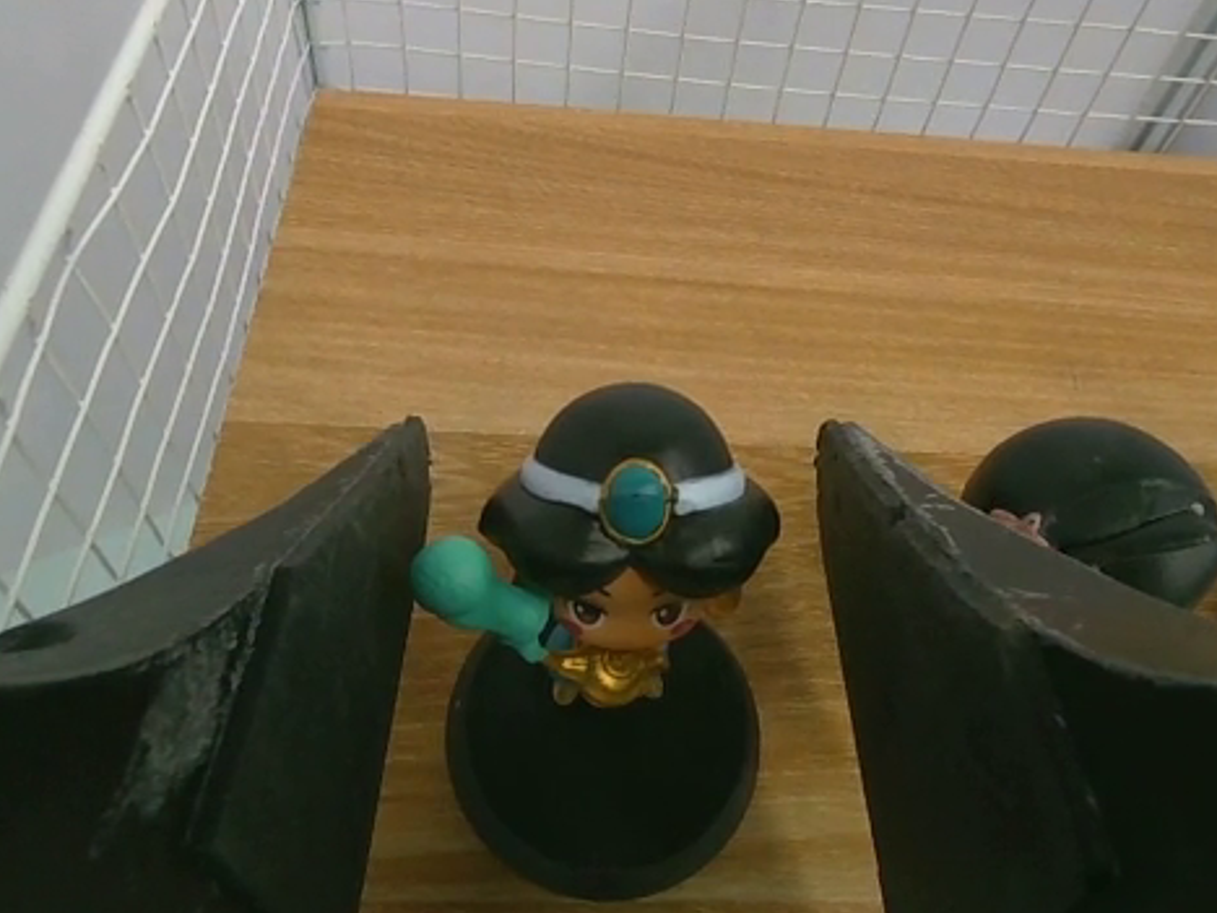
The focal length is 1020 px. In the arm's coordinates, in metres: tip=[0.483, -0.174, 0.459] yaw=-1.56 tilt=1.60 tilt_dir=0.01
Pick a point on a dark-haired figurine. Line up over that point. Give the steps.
Dark-haired figurine: pixel (601, 714)
Where the gripper would land: (602, 553)
Offset right in the image ≈ 0.000 m
Offset up in the image ≈ -0.030 m
Image right, in the arm's axes = (cos(yaw), sin(yaw)) = (cos(-1.56), sin(-1.56)) = (0.011, -1.000)
Image up, in the arm's axes = (-sin(yaw), cos(yaw)) = (1.000, 0.011)
Move = offset right × image right + offset up × image up = 0.000 × (0.011, -1.000) + (-0.030) × (1.000, 0.011) = (-0.030, 0.000) m
New position = tip + move = (0.483, -0.174) + (-0.030, 0.000) = (0.453, -0.174) m
Length of the move = √((-0.030)² + 0.000²) = 0.030 m
Lined up before the move (within 0.02 m)? 0.030 ≥ 0.02, so no
